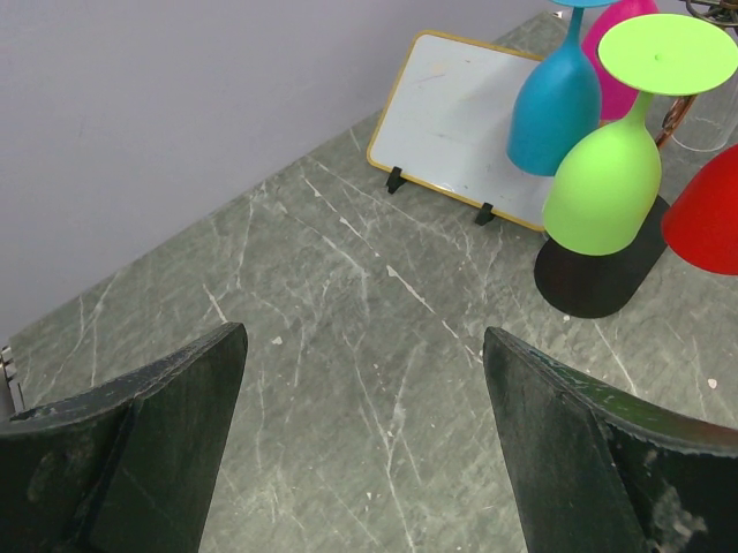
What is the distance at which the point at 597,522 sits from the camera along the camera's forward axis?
80 millimetres

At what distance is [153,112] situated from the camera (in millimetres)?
575

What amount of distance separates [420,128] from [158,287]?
452 mm

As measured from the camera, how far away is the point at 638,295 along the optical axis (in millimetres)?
545

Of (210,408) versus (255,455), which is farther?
(255,455)

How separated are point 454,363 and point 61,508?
0.500 metres

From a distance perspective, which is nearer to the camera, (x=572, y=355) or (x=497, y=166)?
(x=572, y=355)

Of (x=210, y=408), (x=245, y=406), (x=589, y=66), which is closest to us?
(x=210, y=408)

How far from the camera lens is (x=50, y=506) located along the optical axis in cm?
6.2

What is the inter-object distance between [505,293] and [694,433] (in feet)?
1.705

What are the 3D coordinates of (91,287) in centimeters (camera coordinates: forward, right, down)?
(68.7, -42.4, 1.2)

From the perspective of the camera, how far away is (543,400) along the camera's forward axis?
0.104m

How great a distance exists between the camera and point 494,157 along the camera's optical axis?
61.8 centimetres

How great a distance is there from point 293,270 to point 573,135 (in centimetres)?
39.5

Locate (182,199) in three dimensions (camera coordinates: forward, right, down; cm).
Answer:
(68.6, -28.2, -12.2)

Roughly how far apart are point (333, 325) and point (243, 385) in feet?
0.442

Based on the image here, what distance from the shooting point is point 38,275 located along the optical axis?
0.629m

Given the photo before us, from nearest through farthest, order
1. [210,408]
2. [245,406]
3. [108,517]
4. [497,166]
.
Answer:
[108,517]
[210,408]
[245,406]
[497,166]

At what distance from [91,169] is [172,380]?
594 millimetres

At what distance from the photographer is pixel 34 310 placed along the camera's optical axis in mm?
659

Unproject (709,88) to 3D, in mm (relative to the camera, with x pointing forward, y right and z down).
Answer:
(252, 193, -108)

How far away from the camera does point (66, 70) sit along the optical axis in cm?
49.1

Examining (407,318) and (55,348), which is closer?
(407,318)
